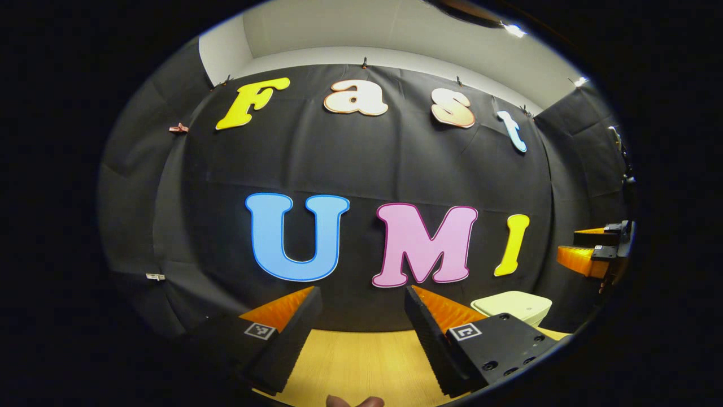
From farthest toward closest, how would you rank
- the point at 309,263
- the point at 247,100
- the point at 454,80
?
the point at 454,80 > the point at 247,100 > the point at 309,263

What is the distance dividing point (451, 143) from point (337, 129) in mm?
434

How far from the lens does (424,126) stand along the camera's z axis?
0.610 meters

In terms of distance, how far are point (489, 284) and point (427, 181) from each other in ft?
1.876

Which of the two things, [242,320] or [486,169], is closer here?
[242,320]

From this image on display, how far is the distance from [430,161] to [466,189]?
0.175 meters

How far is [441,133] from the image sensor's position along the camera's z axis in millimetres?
609

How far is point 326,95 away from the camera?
613mm

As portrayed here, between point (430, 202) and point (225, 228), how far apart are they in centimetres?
68.7

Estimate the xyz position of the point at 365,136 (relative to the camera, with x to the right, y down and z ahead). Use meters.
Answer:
(0.012, -0.272, 0.578)

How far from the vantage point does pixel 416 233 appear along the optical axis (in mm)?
542

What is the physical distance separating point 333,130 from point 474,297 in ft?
3.023

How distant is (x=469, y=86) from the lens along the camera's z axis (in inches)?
27.91

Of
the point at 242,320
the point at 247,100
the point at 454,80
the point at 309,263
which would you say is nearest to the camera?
the point at 242,320

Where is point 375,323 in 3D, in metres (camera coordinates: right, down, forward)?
(0.055, 0.510, 0.559)

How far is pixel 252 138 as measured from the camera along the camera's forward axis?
537mm

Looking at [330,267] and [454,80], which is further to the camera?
[454,80]

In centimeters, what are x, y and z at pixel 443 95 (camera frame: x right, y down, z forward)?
(39.4, -60.7, 65.5)

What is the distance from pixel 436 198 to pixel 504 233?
0.385 meters

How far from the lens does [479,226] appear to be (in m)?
0.566

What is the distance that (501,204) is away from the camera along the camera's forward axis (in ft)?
1.919

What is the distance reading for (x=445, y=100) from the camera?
0.648 meters

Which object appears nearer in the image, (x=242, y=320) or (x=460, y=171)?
(x=242, y=320)
